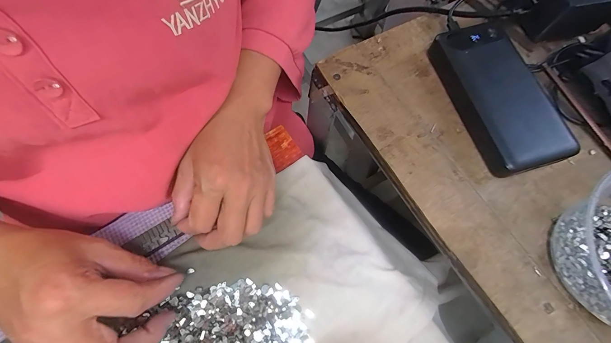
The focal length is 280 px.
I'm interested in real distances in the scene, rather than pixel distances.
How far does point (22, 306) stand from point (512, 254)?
0.34m

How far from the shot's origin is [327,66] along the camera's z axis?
0.977 feet

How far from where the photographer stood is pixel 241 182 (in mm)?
210

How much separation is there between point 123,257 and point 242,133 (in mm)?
130

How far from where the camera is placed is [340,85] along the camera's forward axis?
0.945 ft

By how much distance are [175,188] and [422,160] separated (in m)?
0.22

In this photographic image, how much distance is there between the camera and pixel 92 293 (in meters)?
0.17

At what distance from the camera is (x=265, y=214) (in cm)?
23.8

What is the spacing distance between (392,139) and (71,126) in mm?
248

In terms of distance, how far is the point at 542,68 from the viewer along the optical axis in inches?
11.45

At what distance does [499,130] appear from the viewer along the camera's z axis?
24.9 centimetres

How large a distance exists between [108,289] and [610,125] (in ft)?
1.43

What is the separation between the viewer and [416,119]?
0.28 meters

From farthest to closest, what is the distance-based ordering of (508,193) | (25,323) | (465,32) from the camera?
1. (465,32)
2. (508,193)
3. (25,323)

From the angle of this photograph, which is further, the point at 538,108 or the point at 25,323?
the point at 538,108

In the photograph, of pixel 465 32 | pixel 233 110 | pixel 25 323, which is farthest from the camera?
pixel 465 32

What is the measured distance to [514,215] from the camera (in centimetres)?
24.4

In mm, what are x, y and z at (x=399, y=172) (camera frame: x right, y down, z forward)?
(86, 1, 256)

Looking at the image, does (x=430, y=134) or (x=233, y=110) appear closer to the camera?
(x=233, y=110)

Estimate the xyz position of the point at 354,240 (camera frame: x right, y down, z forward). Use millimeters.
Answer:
(46, 65, 265)

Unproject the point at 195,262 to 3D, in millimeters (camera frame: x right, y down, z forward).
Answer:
(-95, 79, 243)

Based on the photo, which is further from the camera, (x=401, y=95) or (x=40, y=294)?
(x=401, y=95)

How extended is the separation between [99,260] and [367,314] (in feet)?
0.69
